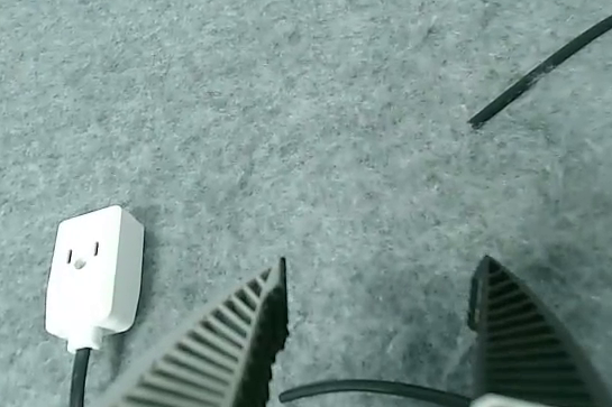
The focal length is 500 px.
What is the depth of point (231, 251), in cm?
18.8
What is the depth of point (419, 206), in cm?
17.8
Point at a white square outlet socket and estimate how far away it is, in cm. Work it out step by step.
Pixel: (94, 269)
Endpoints: (84, 353), (105, 207)
Size in the image = √((105 - 84)² + (353 - 207)²) = 148 px
Actual size ≈ 5.1 cm
Distance from the camera = focal length × actual size / size in the image = 500 × 5.1 / 148 = 17.2 cm
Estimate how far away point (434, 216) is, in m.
0.175
